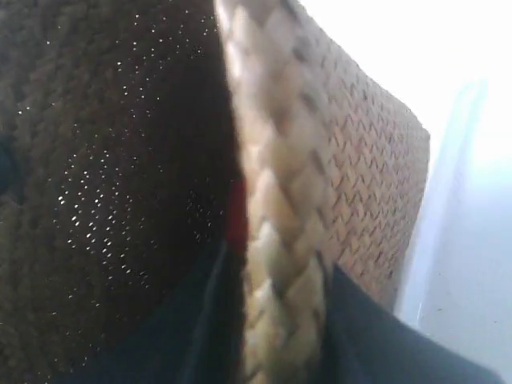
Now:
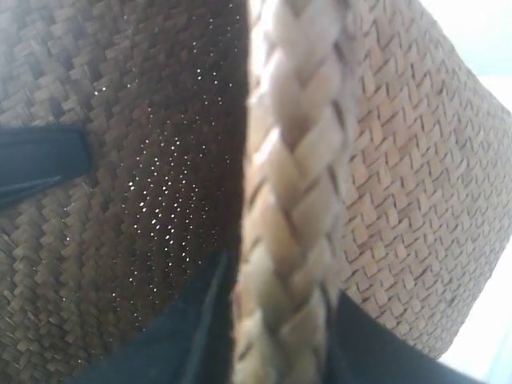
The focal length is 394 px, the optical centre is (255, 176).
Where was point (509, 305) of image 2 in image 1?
[433, 198]
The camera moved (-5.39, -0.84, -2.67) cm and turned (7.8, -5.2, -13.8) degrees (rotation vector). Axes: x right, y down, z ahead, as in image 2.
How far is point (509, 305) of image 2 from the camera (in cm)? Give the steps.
Match in image 1: (433, 198)
Lens distortion: small
Without the rotation = (433, 198) rotated by (-7.8, 5.2, 13.8) degrees = (465, 304)
Disparity in x = 465 - 509 = -44 px
Pixels from centre = 465 - 255 = 210 px
Depth = (focal length * move right - pixels from centre * move ahead) / disparity = (394 * (-5.39) - 210 * (-2.67)) / (-44) = (-2123.66 - (-560.7)) / (-44) = -1562.96 / (-44) = 35.5 cm
